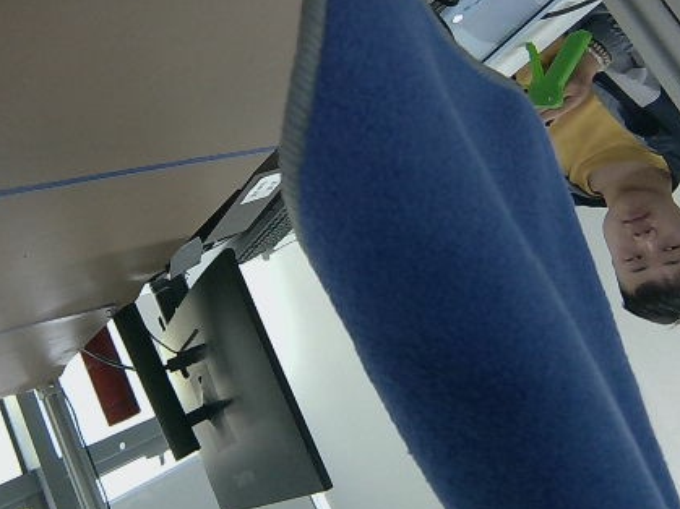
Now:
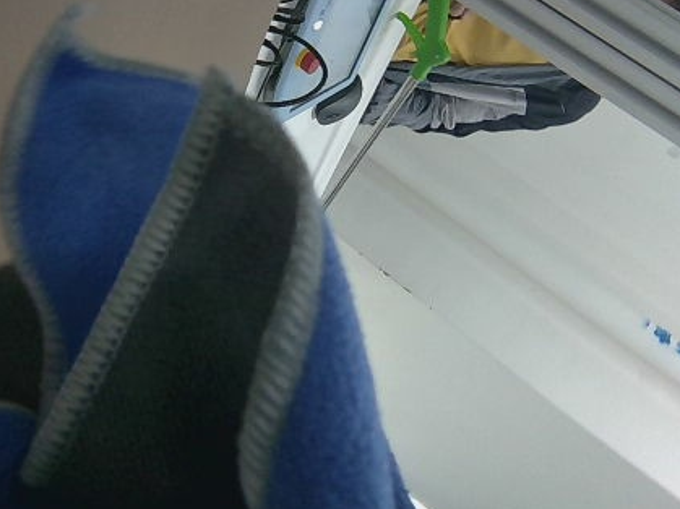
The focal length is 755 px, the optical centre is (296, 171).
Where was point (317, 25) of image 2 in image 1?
[457, 18]
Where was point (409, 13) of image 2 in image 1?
[540, 46]
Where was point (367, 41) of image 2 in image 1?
[491, 56]
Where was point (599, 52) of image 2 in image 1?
out of view
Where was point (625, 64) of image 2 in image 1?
out of view
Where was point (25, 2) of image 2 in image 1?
out of view
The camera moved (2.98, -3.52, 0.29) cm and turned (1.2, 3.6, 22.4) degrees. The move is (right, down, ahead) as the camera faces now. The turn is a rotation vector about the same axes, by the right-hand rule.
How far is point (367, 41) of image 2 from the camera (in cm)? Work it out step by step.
Same point in image 1: (491, 56)
Lens distortion: small
With the camera's turn undone = (491, 56) rotated by (-1.2, -3.6, -22.4) degrees = (387, 18)
Disparity in y = 18 - 41 = -23 px
Pixels from centre = 18 - 171 = -153 px
Depth = (focal length * move down - pixels from centre * move ahead) / disparity = (755 * (-3.52) - (-153) * 0.29) / (-23) = (-2657.6 - (-44.37)) / (-23) = -2613.23 / (-23) = 113.6 cm
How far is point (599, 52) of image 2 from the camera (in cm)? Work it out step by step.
Same point in image 1: out of view, so can't triangulate
Estimated depth ~ 47.0 cm
